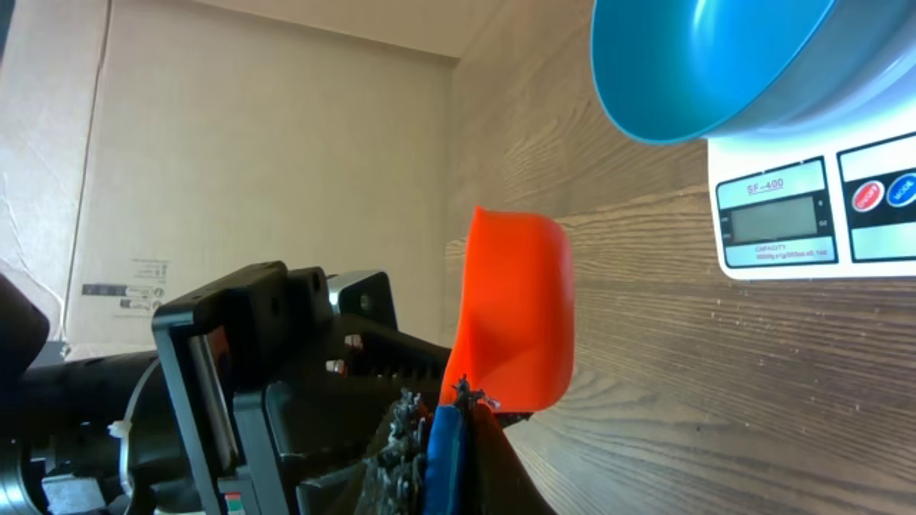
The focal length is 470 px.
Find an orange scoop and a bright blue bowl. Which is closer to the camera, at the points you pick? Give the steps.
Orange scoop: pixel (513, 341), depth ≈ 12.2 cm
Bright blue bowl: pixel (713, 66), depth ≈ 28.6 cm
Comparison: 12.2 < 28.6
Closer to the camera: orange scoop
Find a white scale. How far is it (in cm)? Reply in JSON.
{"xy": [812, 178], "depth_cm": 24.3}
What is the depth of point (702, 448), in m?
0.326
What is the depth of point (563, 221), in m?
0.525
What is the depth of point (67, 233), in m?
0.787
